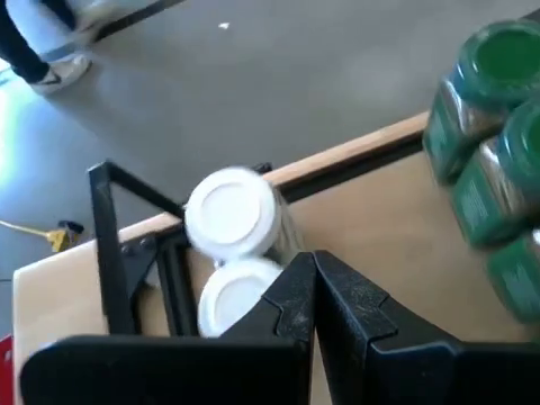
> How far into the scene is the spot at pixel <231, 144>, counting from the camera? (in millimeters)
The camera is 1312 mm from the spot at pixel <231, 144>.
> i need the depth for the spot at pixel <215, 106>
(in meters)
Roughly 1.391 m from the viewpoint.
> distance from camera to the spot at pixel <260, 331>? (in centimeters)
I'd estimate 6.1 cm.
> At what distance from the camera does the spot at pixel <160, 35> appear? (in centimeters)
It's roughly 160.5 cm from the lens.
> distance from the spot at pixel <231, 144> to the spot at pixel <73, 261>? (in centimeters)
It's about 98.8 cm.
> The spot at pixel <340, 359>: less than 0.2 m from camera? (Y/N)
Y.
